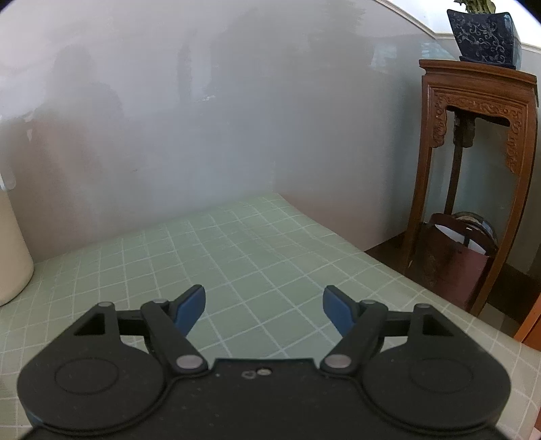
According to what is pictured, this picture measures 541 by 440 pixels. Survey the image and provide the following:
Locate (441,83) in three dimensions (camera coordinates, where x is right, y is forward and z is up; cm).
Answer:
(41.2, 40.8, 34.5)

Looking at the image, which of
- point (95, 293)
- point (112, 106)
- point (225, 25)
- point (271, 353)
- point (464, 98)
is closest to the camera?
point (271, 353)

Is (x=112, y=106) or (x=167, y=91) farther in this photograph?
(x=167, y=91)

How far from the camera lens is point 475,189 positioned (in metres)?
0.71

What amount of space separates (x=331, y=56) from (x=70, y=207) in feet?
1.92

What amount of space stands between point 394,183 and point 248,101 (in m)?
0.52

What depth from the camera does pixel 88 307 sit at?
0.713 ft

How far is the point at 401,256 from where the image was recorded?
67.8cm

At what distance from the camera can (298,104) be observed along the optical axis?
1.485 feet

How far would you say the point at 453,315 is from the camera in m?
0.18

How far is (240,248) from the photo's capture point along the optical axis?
316 mm

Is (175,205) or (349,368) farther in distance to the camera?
(175,205)

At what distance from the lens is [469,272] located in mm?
461

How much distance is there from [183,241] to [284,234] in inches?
5.52

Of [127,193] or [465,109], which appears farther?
[465,109]

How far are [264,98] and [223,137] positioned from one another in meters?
0.11

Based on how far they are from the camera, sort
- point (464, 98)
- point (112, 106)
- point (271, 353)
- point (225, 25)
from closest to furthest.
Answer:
point (271, 353)
point (112, 106)
point (225, 25)
point (464, 98)

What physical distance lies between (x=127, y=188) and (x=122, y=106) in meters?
0.13

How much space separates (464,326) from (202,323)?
240 millimetres

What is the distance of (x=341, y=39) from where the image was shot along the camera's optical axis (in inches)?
17.07

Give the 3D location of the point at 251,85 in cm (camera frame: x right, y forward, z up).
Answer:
(-2.6, 39.5, 25.7)

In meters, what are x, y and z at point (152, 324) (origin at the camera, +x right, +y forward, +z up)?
(-0.037, 0.073, -0.030)

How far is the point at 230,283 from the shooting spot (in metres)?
0.26
